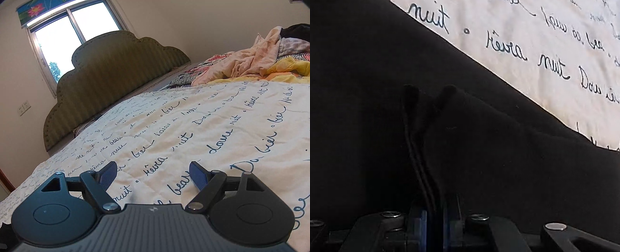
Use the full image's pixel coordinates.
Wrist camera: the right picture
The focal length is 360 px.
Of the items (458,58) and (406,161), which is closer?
(406,161)

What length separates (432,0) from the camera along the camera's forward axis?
220 mm

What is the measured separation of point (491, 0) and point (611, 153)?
15.9 centimetres

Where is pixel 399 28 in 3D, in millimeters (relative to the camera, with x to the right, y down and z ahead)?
(-34, -51, 180)

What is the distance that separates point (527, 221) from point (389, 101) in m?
0.097

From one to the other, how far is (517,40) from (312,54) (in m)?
0.165

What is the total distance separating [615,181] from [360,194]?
0.698 ft

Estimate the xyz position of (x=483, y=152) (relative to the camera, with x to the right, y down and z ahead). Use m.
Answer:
(0.010, 0.013, 0.181)

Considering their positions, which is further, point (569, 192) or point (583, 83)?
point (583, 83)

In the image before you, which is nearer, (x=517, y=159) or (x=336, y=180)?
(x=336, y=180)

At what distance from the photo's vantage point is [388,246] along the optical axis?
97 millimetres

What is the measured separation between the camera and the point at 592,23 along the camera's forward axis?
402 millimetres

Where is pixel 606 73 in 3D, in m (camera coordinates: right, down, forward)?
(0.156, -0.057, 0.366)

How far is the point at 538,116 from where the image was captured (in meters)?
0.236

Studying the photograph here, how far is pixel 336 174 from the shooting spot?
137 mm

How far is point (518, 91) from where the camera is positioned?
241 millimetres

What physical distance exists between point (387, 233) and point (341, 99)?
0.237 ft

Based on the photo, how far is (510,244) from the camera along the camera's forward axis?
8.9 centimetres

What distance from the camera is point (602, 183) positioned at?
25.5 centimetres

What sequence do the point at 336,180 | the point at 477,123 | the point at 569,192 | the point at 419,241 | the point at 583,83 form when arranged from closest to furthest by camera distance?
the point at 419,241
the point at 336,180
the point at 477,123
the point at 569,192
the point at 583,83

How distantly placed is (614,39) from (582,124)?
0.212 m

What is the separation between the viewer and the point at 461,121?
0.573 feet

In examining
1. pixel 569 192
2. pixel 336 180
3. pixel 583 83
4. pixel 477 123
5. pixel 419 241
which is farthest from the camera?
pixel 583 83
